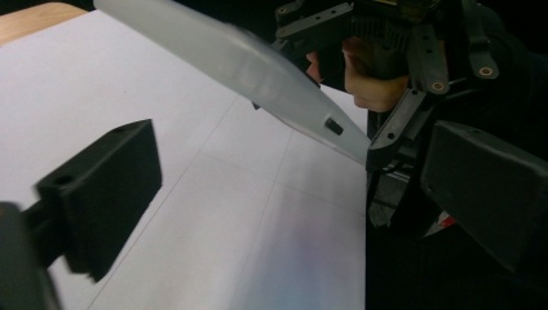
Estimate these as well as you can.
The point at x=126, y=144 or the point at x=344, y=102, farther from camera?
The point at x=344, y=102

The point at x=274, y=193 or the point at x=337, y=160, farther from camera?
The point at x=337, y=160

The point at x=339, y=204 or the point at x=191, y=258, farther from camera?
The point at x=339, y=204

